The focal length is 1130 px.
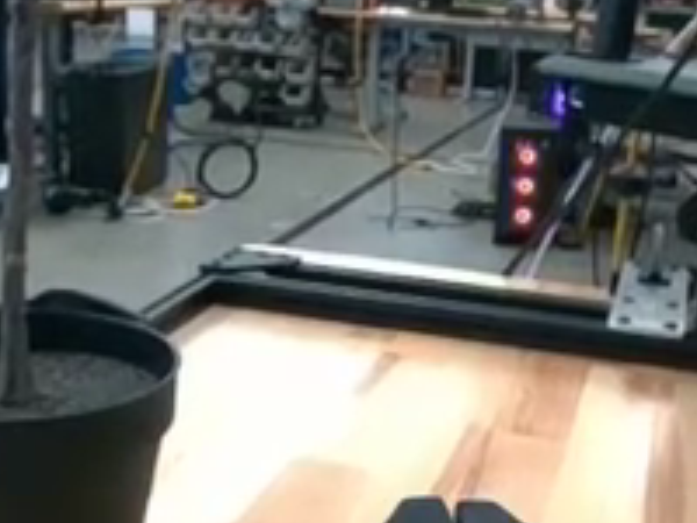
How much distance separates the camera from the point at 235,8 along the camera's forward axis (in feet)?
13.784

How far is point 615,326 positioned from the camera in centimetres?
70.4

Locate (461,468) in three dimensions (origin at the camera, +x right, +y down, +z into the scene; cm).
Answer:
(5.3, 9.9, 52.9)

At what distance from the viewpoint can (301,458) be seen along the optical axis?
0.532 m

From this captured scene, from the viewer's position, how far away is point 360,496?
501 mm

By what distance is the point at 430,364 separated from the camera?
0.650 meters

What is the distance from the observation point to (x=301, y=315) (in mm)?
740

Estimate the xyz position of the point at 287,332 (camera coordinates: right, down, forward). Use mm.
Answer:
(-37, 44, 686)

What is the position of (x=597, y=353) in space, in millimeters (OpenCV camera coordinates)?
(153, 58, 693)

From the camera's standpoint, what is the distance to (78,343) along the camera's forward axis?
0.452 metres

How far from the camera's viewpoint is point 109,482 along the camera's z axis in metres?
0.403

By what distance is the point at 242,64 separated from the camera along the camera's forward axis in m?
4.229
